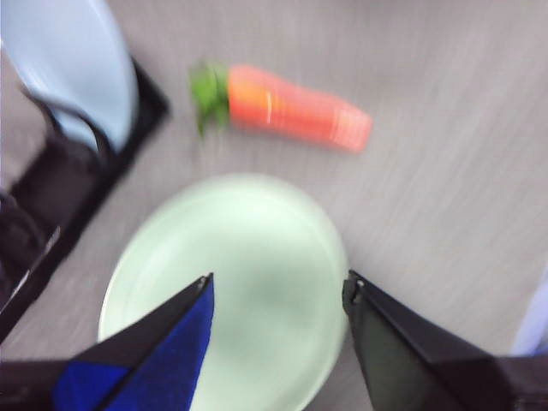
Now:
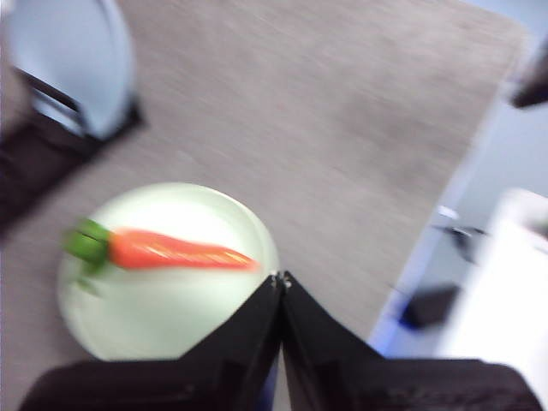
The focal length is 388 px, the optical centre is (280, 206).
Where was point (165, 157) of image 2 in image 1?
[198, 149]
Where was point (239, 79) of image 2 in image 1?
[268, 22]
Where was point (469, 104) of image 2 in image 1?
out of view
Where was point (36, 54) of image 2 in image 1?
[33, 65]
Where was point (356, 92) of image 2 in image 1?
out of view
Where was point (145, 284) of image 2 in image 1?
hidden
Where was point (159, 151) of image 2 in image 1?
[191, 144]
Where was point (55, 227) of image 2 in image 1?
[98, 261]
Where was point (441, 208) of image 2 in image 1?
out of view
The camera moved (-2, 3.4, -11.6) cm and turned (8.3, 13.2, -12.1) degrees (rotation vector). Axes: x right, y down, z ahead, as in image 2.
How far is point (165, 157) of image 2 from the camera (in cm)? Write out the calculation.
In image 1: (198, 149)
Lens distortion: small
Corrected for the turn = (198, 149) rotated by (-8.3, -13.2, 12.1) degrees = (110, 177)
Disparity in x = 110 − 165 = -55 px
Pixels from centre = 110 − 280 = -170 px
Depth = (focal length × move right − pixels from centre × move ahead) / disparity = (388 × (-2) − (-170) × (-11.6)) / (-55) = (-776 − 1972) / (-55) = -2748 / (-55) = 50.0 cm
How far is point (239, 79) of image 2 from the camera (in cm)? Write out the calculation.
In image 1: (268, 22)
Lens distortion: small
Corrected for the turn = (268, 22) rotated by (-8.3, -13.2, 12.1) degrees = (213, 76)
Disparity in x = 213 − 239 = -26 px
Pixels from centre = 213 − 280 = -67 px
Depth = (focal length × move right − pixels from centre × move ahead) / disparity = (388 × (-2) − (-67) × (-11.6)) / (-26) = (-776 − 777.2) / (-26) = -1553.2 / (-26) = 59.7 cm
